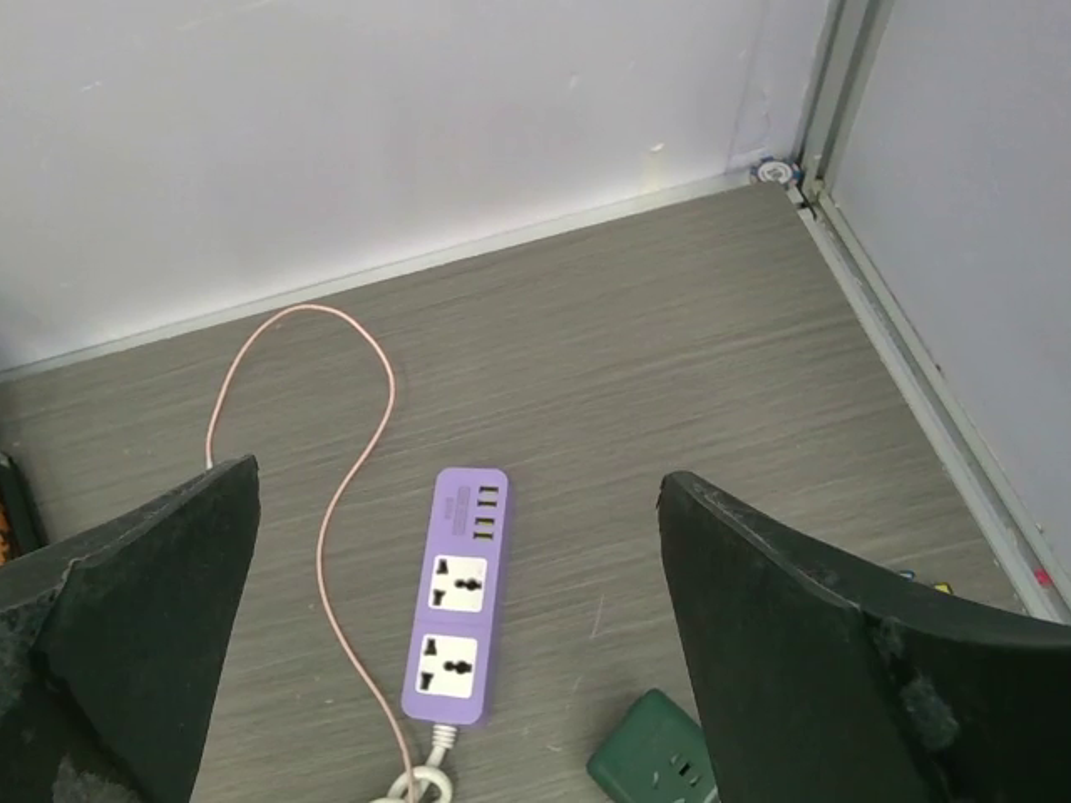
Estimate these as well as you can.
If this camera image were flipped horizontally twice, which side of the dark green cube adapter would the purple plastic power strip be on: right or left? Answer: left
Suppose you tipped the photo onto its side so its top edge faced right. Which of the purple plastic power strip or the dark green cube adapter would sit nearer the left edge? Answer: the dark green cube adapter
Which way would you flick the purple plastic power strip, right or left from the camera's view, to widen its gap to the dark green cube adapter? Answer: left
